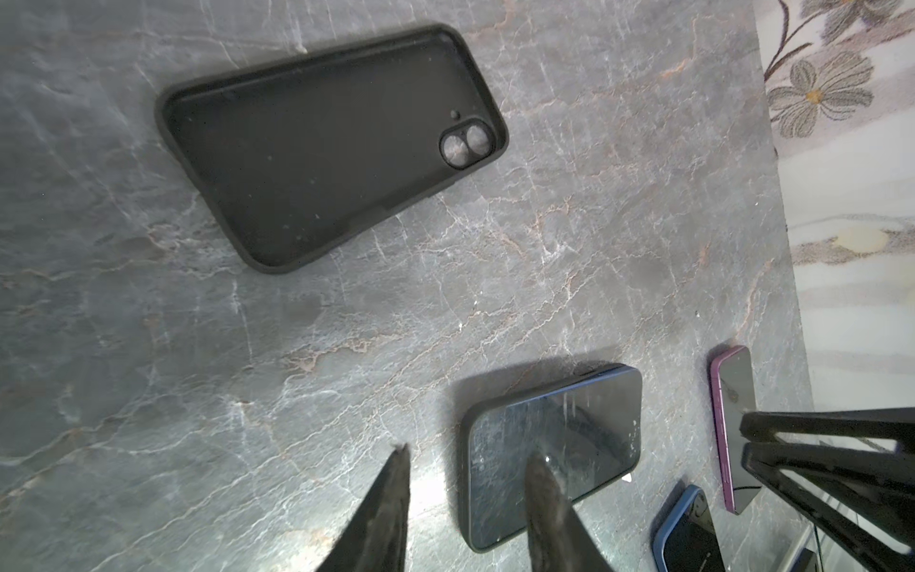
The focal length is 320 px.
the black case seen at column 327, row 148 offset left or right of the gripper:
0.064 m left
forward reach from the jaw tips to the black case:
0.098 m
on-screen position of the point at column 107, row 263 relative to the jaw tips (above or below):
above
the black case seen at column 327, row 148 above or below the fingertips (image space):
above
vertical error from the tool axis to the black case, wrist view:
0.073 m up
